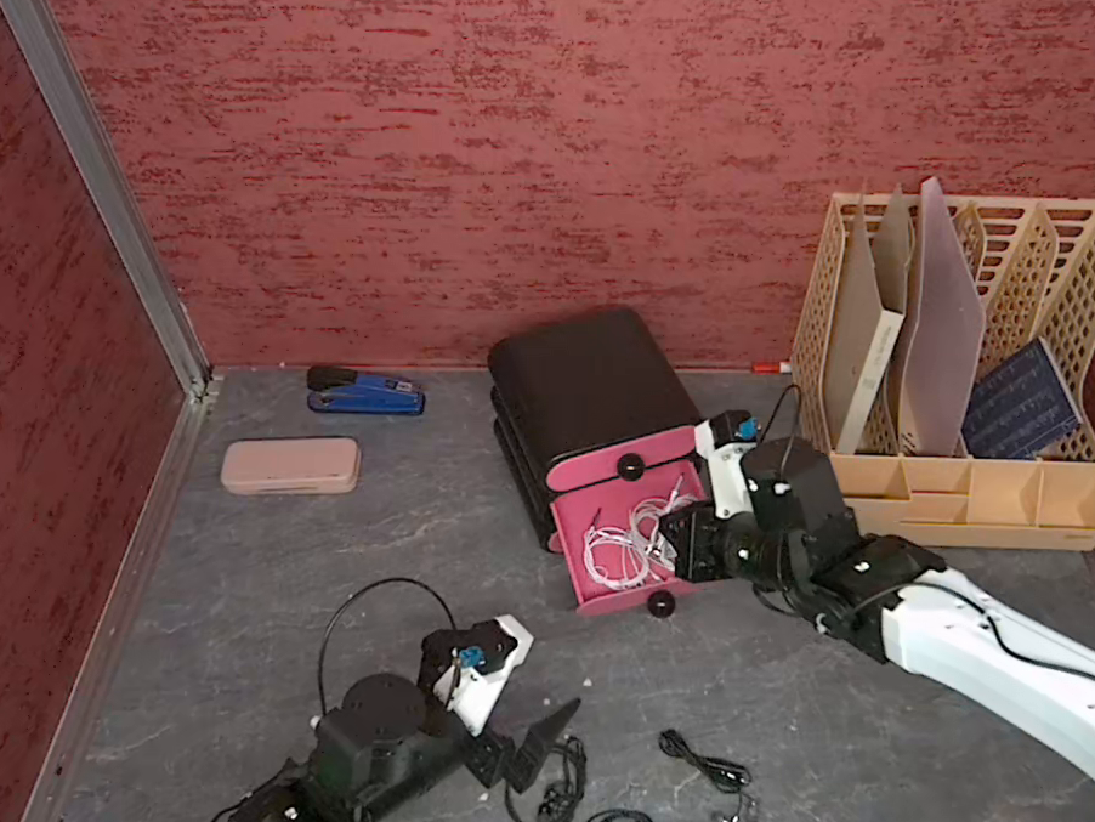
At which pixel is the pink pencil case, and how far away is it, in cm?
(249, 466), 110.5 cm
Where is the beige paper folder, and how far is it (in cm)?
(866, 335), 90.0 cm
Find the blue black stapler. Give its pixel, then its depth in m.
(329, 390), 1.181 m
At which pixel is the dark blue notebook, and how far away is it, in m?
(1021, 406), 1.037 m
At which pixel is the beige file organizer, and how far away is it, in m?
(942, 349), 1.052 m
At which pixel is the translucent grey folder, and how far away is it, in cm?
(942, 350), 105.0 cm
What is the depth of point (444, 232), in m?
1.090
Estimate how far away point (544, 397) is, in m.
0.989
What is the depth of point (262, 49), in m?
0.908
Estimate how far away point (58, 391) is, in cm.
95.2
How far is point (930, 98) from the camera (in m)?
0.955
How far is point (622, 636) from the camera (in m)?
0.975
